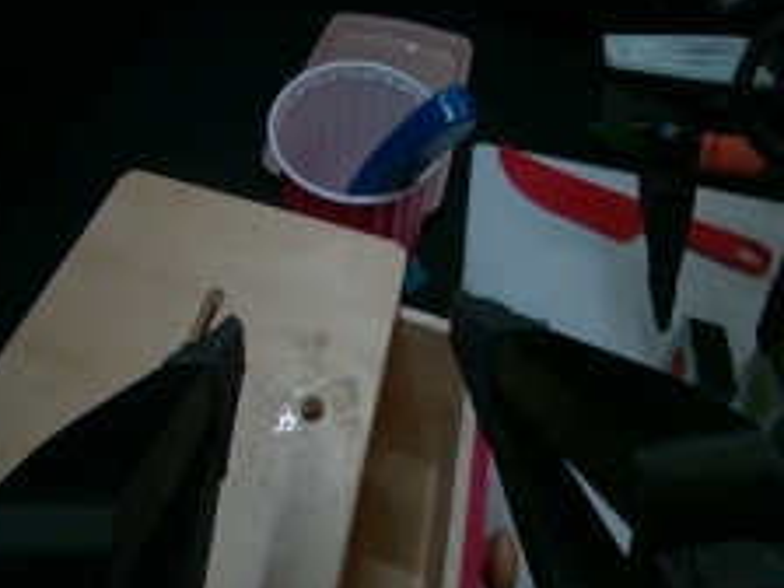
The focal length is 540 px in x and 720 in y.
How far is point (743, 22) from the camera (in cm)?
50.7
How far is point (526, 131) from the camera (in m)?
0.422
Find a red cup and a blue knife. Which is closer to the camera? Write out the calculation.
Red cup: pixel (355, 138), depth ≈ 31.3 cm
Blue knife: pixel (421, 127), depth ≈ 21.1 cm
Comparison: 21.1 < 31.3
Closer to the camera: blue knife
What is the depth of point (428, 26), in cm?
51.7
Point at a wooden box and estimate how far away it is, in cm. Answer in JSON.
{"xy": [267, 348], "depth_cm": 19.2}
